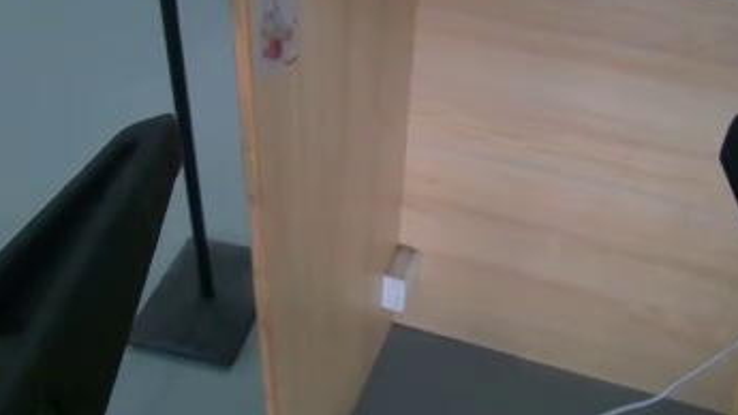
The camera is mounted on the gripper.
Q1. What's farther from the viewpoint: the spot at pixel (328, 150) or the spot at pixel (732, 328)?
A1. spot at pixel (732, 328)

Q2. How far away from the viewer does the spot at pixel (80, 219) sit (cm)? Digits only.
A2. 10.2

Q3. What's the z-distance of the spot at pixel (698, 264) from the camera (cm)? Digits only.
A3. 102.3

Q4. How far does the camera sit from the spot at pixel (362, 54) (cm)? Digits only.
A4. 76.6

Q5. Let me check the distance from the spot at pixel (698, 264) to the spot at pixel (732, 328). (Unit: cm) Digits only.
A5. 14.2

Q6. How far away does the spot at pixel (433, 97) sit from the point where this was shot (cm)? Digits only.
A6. 99.3

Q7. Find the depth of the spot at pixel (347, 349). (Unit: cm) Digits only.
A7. 106.1

